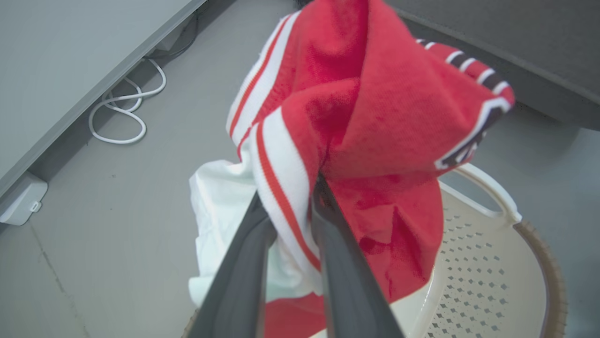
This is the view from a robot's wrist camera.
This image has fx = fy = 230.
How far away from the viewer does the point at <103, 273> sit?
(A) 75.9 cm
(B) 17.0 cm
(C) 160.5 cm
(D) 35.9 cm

(D)

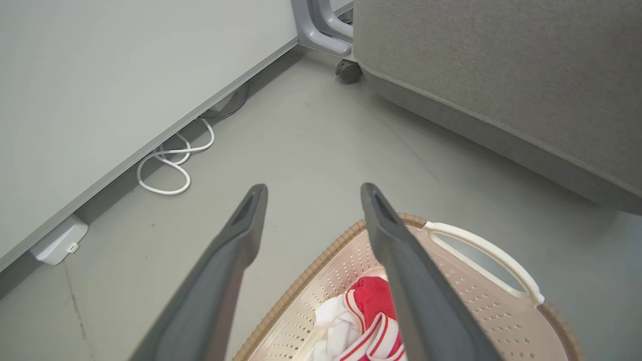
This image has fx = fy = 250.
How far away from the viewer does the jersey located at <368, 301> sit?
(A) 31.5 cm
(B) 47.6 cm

(A)

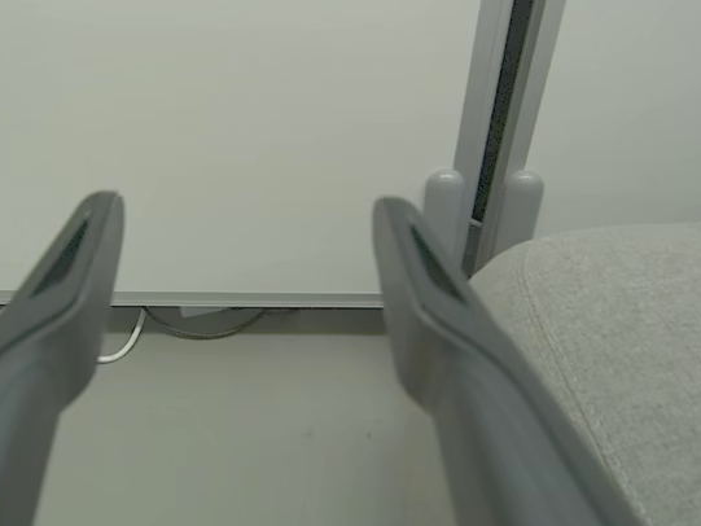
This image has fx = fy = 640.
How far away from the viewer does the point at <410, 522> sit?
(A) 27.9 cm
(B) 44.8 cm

(B)

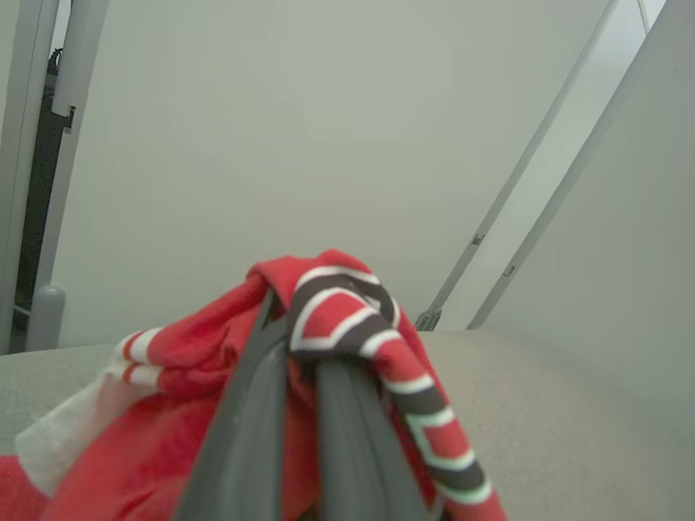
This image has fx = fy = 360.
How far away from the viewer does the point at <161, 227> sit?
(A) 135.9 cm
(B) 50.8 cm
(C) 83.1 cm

(B)

